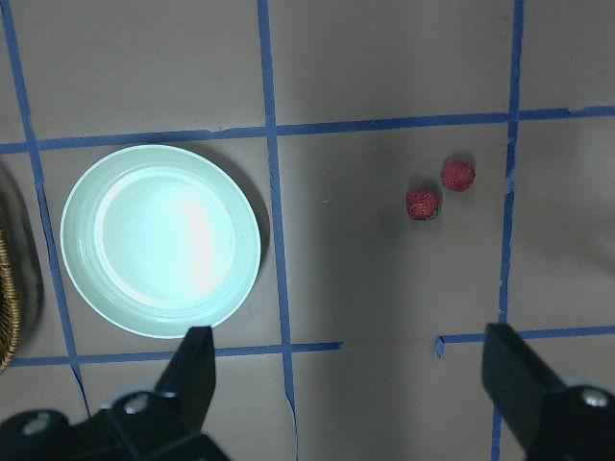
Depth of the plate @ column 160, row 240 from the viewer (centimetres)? I'd estimate 46.6 cm.
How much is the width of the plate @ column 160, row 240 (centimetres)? It measures about 19.9 cm.
